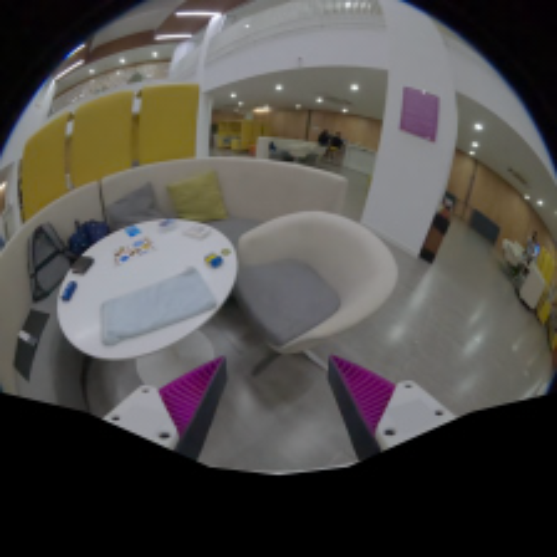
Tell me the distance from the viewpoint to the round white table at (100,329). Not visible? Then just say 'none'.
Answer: Roughly 0.48 m.
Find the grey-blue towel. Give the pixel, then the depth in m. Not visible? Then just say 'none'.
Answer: (155,307), 0.58 m
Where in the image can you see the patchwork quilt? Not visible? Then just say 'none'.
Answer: none
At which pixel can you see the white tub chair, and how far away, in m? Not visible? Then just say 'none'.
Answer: (312,269), 1.18 m
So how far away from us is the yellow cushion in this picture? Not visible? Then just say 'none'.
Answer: Roughly 1.52 m.
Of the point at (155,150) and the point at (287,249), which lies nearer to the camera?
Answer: The point at (287,249).
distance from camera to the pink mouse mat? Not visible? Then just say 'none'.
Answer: none
